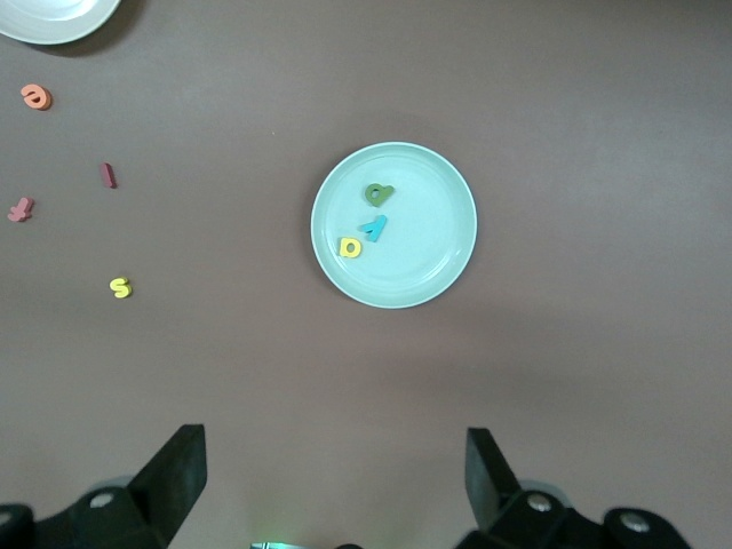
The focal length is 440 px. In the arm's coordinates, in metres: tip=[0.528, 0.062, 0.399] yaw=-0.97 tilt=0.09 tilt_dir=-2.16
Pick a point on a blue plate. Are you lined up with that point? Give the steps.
Blue plate: at (420, 251)
Spot straight below the gripper: (346, 261)
Error right in the image ~ 0.092 m
Error up in the image ~ 0.011 m
Image right, in the arm's axes = (cos(yaw), sin(yaw)) = (cos(-0.97), sin(-0.97)) = (0.565, -0.825)
Image up, in the arm's axes = (-sin(yaw), cos(yaw)) = (0.825, 0.565)
Move = error right * image right + error up * image up = 0.092 * (0.565, -0.825) + 0.011 * (0.825, 0.565) = (0.061, -0.070) m
New position = tip + move = (0.528, 0.062) + (0.061, -0.070) = (0.589, -0.008) m
Length of the move = sqrt(0.061**2 + (-0.070)**2) = 0.093 m
Lined up (within 0.02 m)? 0.093 >= 0.02, so no
